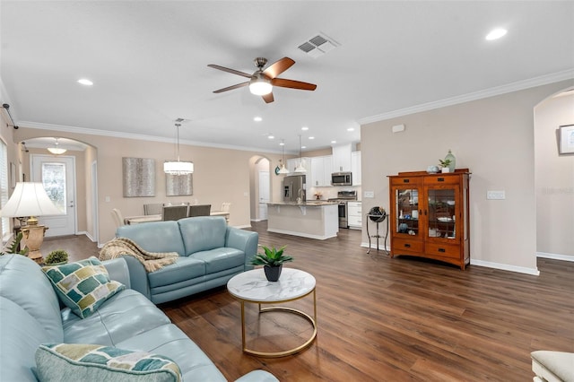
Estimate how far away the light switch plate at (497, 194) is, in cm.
390.2
